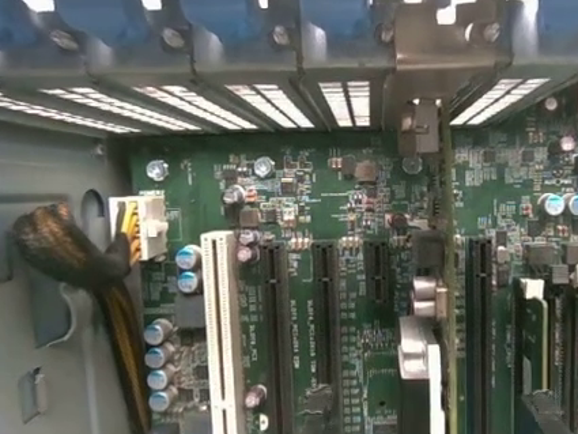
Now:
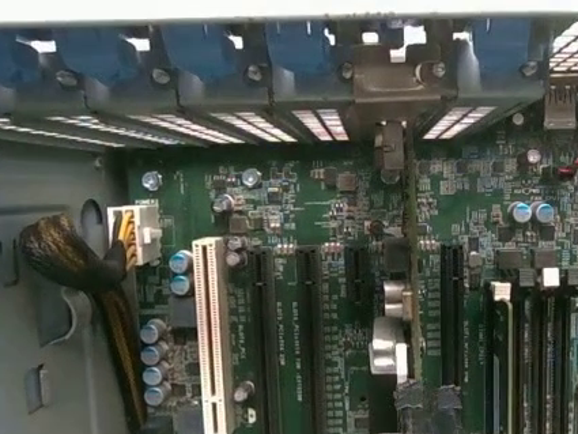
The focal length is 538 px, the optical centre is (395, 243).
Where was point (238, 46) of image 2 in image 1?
[263, 5]
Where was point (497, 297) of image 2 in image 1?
[528, 295]
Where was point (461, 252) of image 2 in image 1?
[489, 247]
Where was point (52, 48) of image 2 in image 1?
[48, 6]
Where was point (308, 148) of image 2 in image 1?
[324, 136]
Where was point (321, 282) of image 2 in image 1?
[338, 279]
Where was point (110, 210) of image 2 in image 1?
[113, 200]
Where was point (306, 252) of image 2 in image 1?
[323, 247]
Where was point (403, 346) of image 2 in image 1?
[435, 347]
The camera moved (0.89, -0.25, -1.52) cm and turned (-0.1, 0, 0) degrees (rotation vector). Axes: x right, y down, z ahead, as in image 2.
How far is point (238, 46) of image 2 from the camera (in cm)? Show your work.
In image 1: (263, 5)
Lens distortion: small
Corrected for the turn = (263, 5) rotated by (0.1, 0, 0) degrees = (263, 4)
Parallax in y = 4 - 46 = -42 px
Pixels from centre = 4 - 243 = -239 px
Depth = (focal length * move down - pixels from centre * move ahead) / parallax = (538 * (-0.25) - (-239) * (-1.52)) / (-42) = (-134.5 - 363.28) / (-42) = -497.78 / (-42) = 11.9 cm
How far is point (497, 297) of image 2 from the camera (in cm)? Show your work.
In image 1: (528, 295)
Lens distortion: small
Corrected for the turn = (528, 295) rotated by (0.1, 0, 0) degrees = (528, 294)
Parallax in x = 528 - 497 = 31 px
Pixels from centre = 528 - 395 = 133 px
Depth = (focal length * move right - pixels from centre * move ahead) / parallax = (538 * 0.89 - 133 * (-1.52)) / 31 = (478.82 - (-202.16)) / 31 = 680.98 / 31 = 22.0 cm
